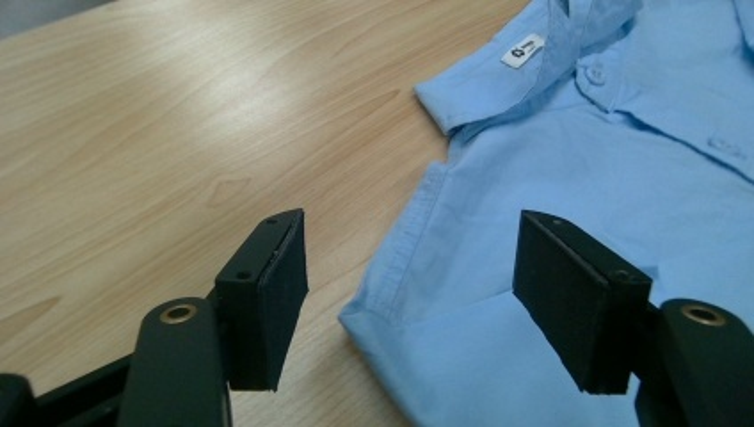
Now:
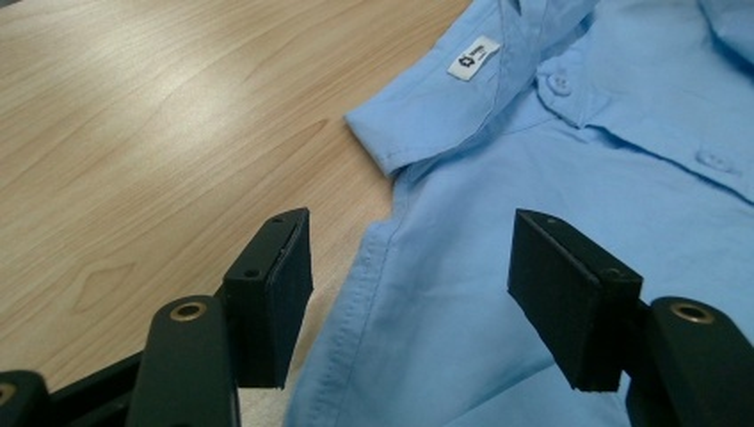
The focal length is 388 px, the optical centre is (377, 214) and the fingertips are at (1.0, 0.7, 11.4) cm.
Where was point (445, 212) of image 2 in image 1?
[490, 160]
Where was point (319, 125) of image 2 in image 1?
[392, 94]
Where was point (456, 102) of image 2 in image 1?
[506, 82]
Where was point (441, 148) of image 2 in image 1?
[491, 113]
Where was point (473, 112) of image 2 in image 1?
[520, 91]
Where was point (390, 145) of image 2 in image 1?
[450, 109]
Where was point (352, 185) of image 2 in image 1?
[418, 139]
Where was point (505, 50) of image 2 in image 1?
[550, 40]
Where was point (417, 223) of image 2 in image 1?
[468, 163]
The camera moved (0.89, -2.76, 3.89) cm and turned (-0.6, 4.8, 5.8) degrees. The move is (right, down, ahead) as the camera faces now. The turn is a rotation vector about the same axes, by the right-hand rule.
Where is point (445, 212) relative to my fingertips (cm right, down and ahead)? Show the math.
In image 1: (490, 160)
Lens distortion: small
Without the rotation = (490, 160) rotated by (0.6, -4.8, -5.8) degrees = (450, 148)
Shift in y = 148 - 212 = -64 px
Pixels from centre = 148 - 214 = -66 px
Depth = (focal length · move down - pixels from centre · move ahead) / shift = (388 · (-2.76) - (-66) · 3.89) / (-64) = (-1070.88 - (-256.74)) / (-64) = -814.14 / (-64) = 12.7 cm
Right of the camera = (x - centre x) · depth / focal length = (445 - 377) · 12.7 / 388 = 2.2 cm
Down from the camera = (y - centre y) · depth / focal length = (212 - 214) · 12.7 / 388 = -0.1 cm
From the fingertips = (right, down, depth) - fingertips = (2.2, -0.1, 12.7) - (1.0, 0.7, 11.4) = (1.2, -0.8, 1.3) cm
Would the fingertips close on that exact spot? no
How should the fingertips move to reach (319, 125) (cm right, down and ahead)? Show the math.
In image 1: (392, 94)
Lens distortion: small
Without the rotation = (392, 94) rotated by (0.6, -4.8, -5.8) degrees = (347, 90)
Shift in y = 90 - 125 = -35 px
Pixels from centre = 90 - 214 = -124 px
Depth = (focal length · move down - pixels from centre · move ahead) / shift = (388 · (-2.76) - (-124) · 3.89) / (-35) = (-1070.88 - (-482.36)) / (-35) = -588.52 / (-35) = 16.8 cm
Right of the camera = (x - centre x) · depth / focal length = (319 - 377) · 16.8 / 388 = -2.5 cm
Down from the camera = (y - centre y) · depth / focal length = (125 - 214) · 16.8 / 388 = -3.9 cm
From the fingertips = (right, down, depth) - fingertips = (-2.5, -3.9, 16.8) - (1.0, 0.7, 11.4) = (-3.5, -4.6, 5.4) cm
Would the fingertips close on that exact spot? no
